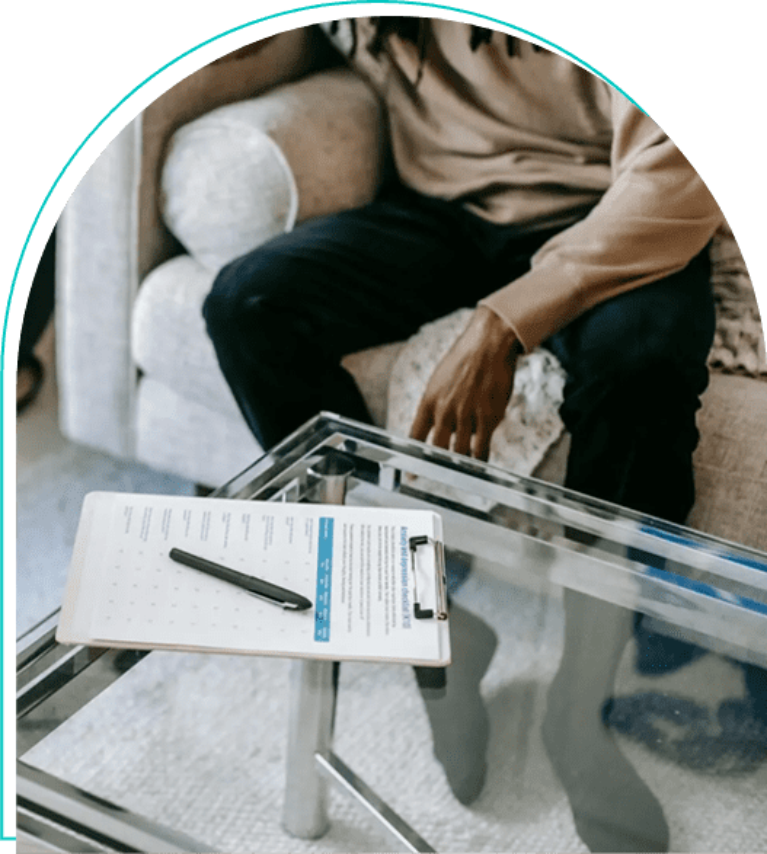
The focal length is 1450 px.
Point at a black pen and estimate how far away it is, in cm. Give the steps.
Pixel: (243, 581)
Edges: (171, 552), (310, 607)
Size in pixels = sqrt((310 - 171)^2 + (607 - 552)^2) = 149 px
Real size: about 13.2 cm
Depth = focal length * real size / size in pixels = 1450 * 13.2 / 149 = 128.5 cm
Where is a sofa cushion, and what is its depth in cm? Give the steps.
Pixel: (272, 165)
Edges: (168, 220), (377, 106)
Size in pixels = sqrt((377 - 168)^2 + (220 - 106)^2) = 238 px
Real size: about 27.2 cm
Depth = focal length * real size / size in pixels = 1450 * 27.2 / 238 = 165.7 cm
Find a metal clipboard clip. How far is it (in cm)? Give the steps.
Pixel: (438, 579)
Edges: (425, 536), (437, 619)
Size in pixels = sqrt((437 - 425)^2 + (619 - 536)^2) = 84 px
Real size: about 7.4 cm
Depth = focal length * real size / size in pixels = 1450 * 7.4 / 84 = 127.7 cm
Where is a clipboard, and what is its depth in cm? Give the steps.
Pixel: (264, 549)
Edges: (72, 569), (444, 589)
Size in pixels = sqrt((444 - 72)^2 + (589 - 569)^2) = 373 px
Real size: about 33.2 cm
Depth = focal length * real size / size in pixels = 1450 * 33.2 / 373 = 129.1 cm
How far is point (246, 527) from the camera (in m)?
1.36
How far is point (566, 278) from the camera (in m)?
1.58
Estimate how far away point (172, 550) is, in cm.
130.7
